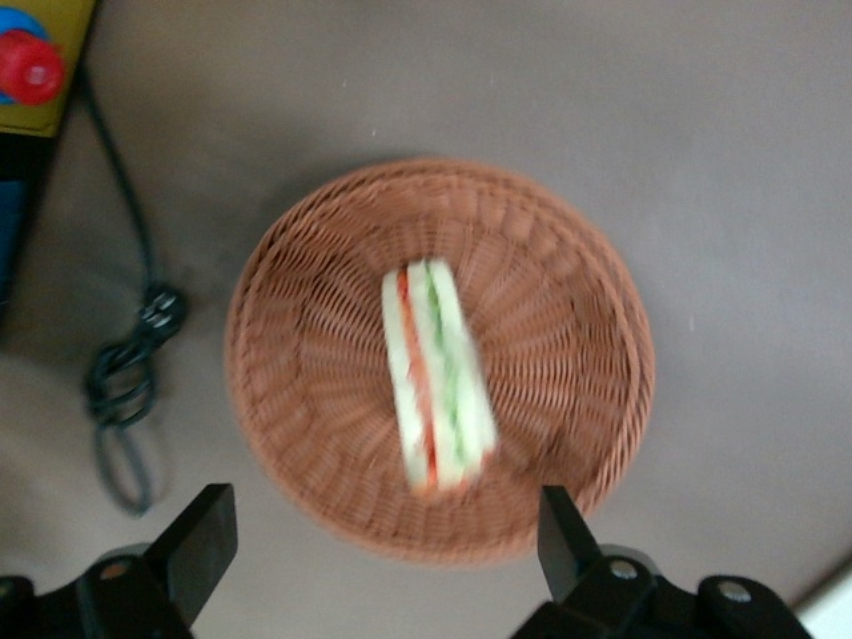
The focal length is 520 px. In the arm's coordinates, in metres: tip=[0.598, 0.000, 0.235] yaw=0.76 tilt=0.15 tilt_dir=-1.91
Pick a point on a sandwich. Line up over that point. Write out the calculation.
Sandwich: pixel (435, 377)
Spot straight below the gripper: (443, 351)
Error right in the picture: about -0.004 m
Error up in the picture: about -0.013 m
Picture right, in the arm's axes = (cos(yaw), sin(yaw)) = (cos(0.76), sin(0.76)) = (0.725, 0.689)
Picture up, in the arm's axes = (-sin(yaw), cos(yaw)) = (-0.689, 0.725)
Move = error right * picture right + error up * picture up = -0.004 * (0.725, 0.689) + (-0.013) * (-0.689, 0.725) = (0.006, -0.012) m
New position = tip + move = (0.598, 0.000) + (0.006, -0.012) = (0.604, -0.012) m
Length of the move = sqrt(0.006^2 + (-0.012)^2) = 0.013 m
Already lined up (within 0.02 m)? 0.013 < 0.02, so yes
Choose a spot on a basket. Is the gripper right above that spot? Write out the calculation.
Basket: pixel (300, 254)
Spot straight below the gripper: (443, 351)
Error right in the picture: about -0.104 m
Error up in the picture: about 0.055 m
Picture right, in the arm's axes = (cos(yaw), sin(yaw)) = (cos(0.76), sin(0.76)) = (0.725, 0.689)
Picture up, in the arm's axes = (-sin(yaw), cos(yaw)) = (-0.689, 0.725)
Move = error right * picture right + error up * picture up = -0.104 * (0.725, 0.689) + 0.055 * (-0.689, 0.725) = (-0.113, -0.032) m
New position = tip + move = (0.598, 0.000) + (-0.113, -0.032) = (0.485, -0.032) m
Length of the move = sqrt((-0.113)^2 + (-0.032)^2) = 0.117 m
Lined up (within 0.02 m)? 0.117 >= 0.02, so no
